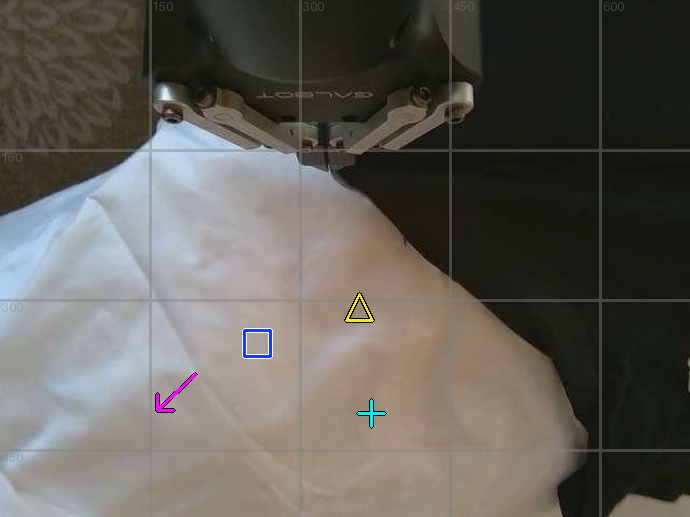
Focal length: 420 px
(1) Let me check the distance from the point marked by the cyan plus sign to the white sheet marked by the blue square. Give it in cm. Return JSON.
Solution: {"value_cm": 9.9}
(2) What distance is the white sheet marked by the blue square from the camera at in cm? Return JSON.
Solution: {"value_cm": 26.9}
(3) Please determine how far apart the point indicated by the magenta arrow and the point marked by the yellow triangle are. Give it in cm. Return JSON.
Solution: {"value_cm": 15.0}
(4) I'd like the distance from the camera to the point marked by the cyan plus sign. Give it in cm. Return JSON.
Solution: {"value_cm": 30.2}
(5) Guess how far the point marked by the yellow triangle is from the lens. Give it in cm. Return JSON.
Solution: {"value_cm": 27.5}
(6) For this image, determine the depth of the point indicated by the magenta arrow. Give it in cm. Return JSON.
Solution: {"value_cm": 27.8}
